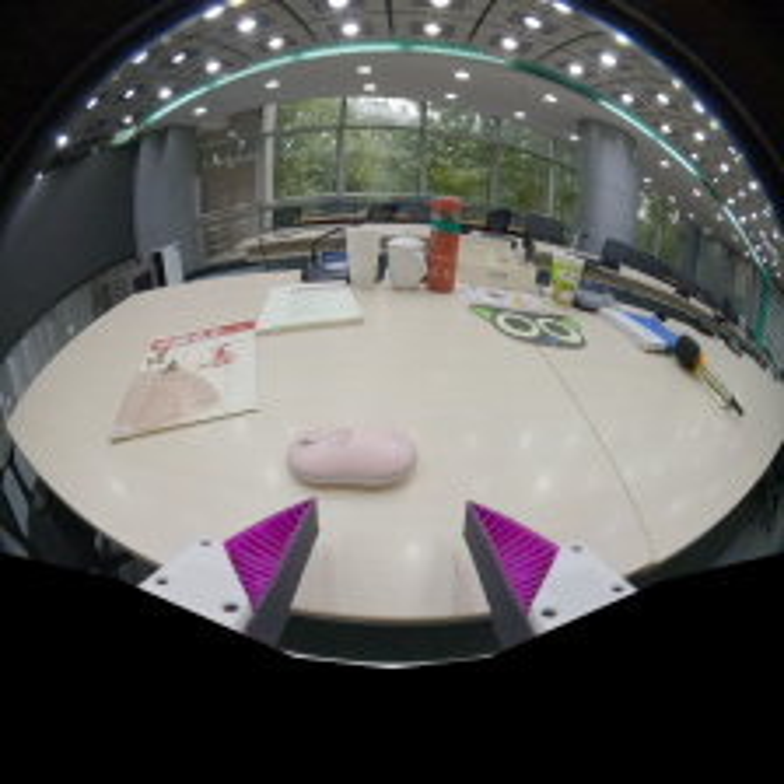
The overall length of the pale pink computer mouse works out to 10.1 cm.
In the real scene, the pale pink computer mouse at 365,456 and the tall red-orange container at 446,215 are separated by 55.8 cm, point to point.
The true width of the pale pink computer mouse is 4.5 cm.
